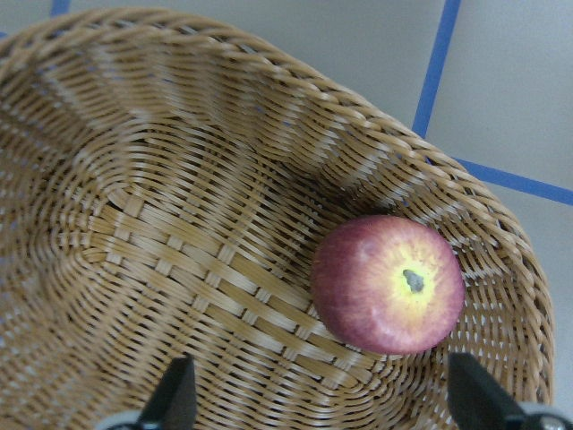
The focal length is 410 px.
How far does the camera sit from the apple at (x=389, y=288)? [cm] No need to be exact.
20 centimeters
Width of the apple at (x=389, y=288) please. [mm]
80 millimeters
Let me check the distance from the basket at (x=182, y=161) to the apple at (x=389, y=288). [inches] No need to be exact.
6 inches
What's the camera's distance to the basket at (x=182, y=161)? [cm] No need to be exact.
25 centimeters
